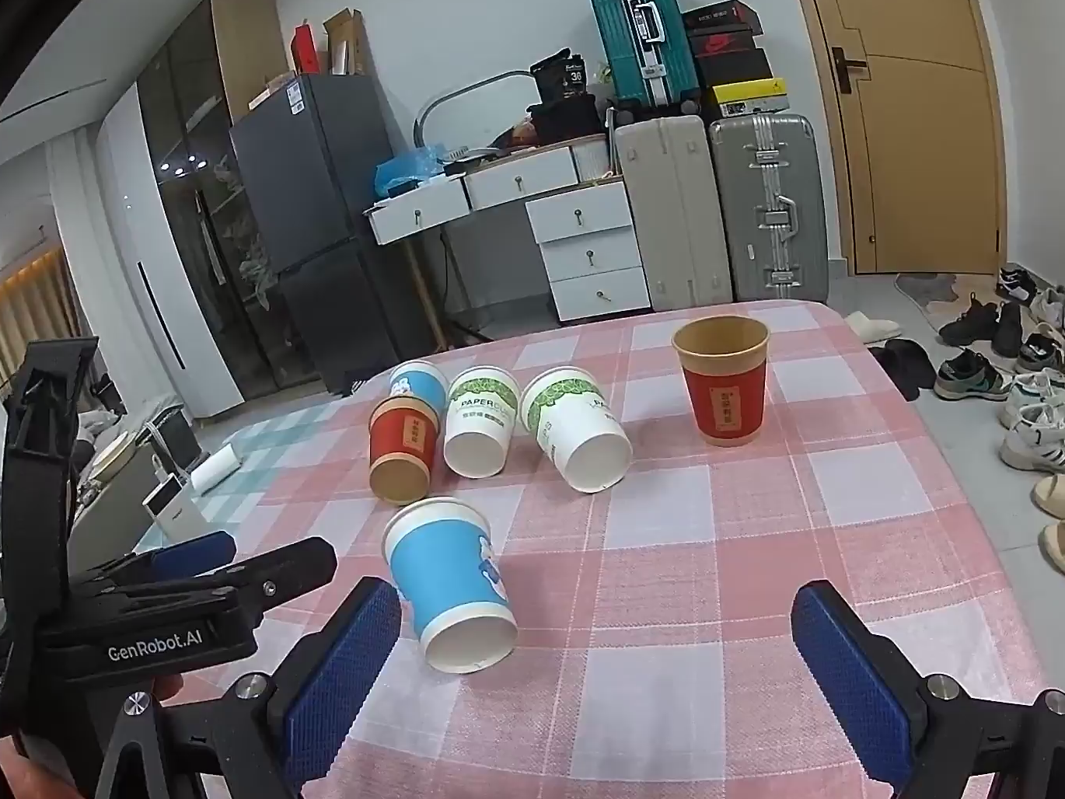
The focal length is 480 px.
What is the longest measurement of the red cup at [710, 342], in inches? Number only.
4.0
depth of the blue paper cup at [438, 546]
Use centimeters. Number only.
25.2
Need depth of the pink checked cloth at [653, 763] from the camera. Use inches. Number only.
7.4
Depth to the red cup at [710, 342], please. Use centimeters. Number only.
36.5
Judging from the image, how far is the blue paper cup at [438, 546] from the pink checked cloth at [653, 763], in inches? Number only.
6.3
